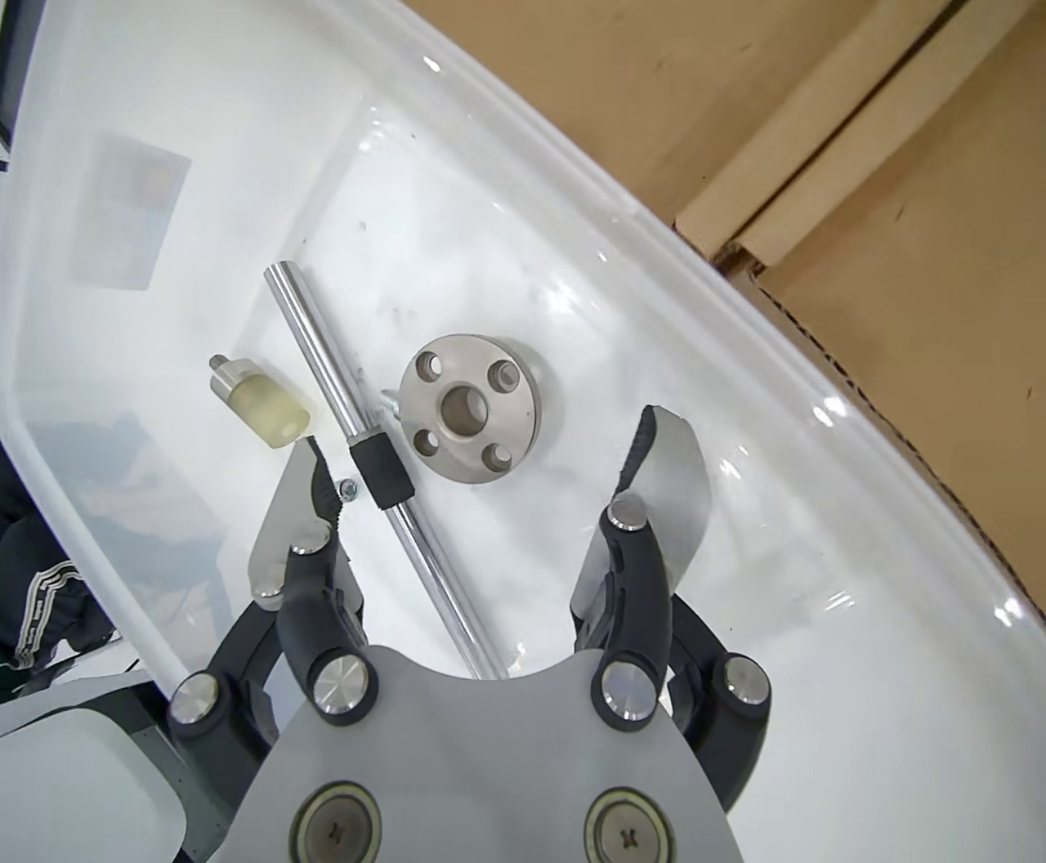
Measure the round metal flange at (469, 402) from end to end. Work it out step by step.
Real size ≈ 5.9 cm
Edges: (469, 335), (469, 483)
Size in pixels = 483 - 335 = 148 px
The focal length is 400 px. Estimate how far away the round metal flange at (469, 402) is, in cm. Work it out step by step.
Depth = focal length · real size / size in pixels = 400 · 5.9 / 148 = 15.9 cm
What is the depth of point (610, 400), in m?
0.15
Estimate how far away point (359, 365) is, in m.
0.19
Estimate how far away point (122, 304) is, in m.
0.24
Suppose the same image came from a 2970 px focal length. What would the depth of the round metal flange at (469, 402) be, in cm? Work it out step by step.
Depth = focal length · real size / size in pixels = 2970 · 5.9 / 148 = 118.4 cm
